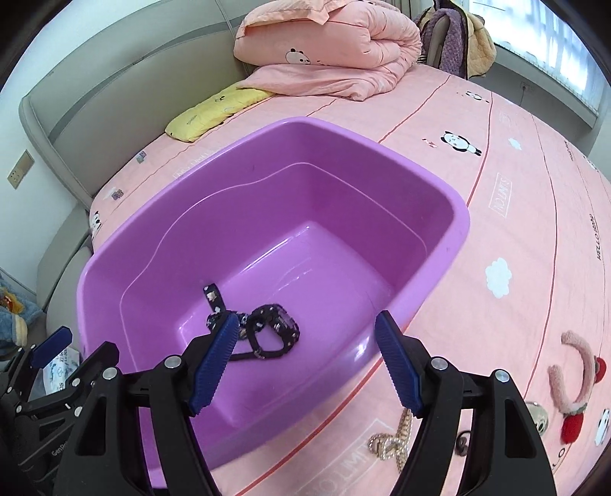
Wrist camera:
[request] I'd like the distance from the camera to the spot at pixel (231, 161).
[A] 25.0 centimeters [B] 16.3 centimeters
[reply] A
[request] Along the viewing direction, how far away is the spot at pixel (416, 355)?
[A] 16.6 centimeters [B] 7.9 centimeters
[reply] B
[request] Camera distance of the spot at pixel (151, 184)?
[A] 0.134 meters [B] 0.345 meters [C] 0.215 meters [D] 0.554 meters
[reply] D
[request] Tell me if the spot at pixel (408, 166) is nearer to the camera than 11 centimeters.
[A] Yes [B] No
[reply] B
